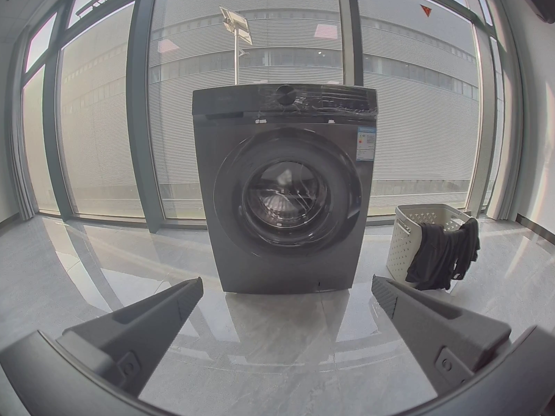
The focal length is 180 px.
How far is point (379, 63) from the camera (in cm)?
100.0
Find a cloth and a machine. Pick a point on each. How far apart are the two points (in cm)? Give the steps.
Cloth: at (444, 257), depth ≈ 57.5 cm
Machine: at (284, 155), depth ≈ 54.8 cm
Offset in the image plane ≈ 78.2 cm
Depth offset = 57.5 − 54.8 = 2.7 cm
Total distance = √(offset in the image plane² + depth offset²) = √(78.2² + 2.7²) = 78.2 cm
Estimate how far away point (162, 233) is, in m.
1.232
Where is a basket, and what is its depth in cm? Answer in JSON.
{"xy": [407, 235], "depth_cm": 67.9}
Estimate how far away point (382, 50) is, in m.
0.962
